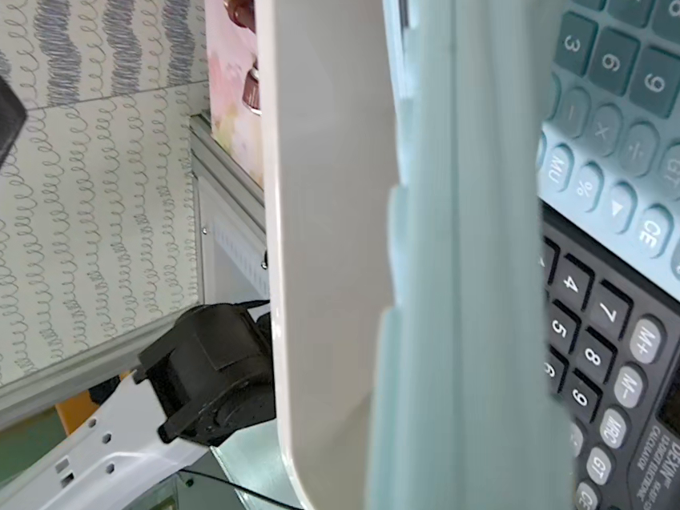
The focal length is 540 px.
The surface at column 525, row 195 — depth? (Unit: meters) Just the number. 0.062
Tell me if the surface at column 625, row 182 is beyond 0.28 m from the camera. No.
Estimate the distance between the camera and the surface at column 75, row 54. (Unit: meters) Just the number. 0.569
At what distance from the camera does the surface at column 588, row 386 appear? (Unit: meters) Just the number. 0.205
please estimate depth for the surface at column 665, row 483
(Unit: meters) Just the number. 0.186
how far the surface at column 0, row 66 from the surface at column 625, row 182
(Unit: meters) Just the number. 0.565
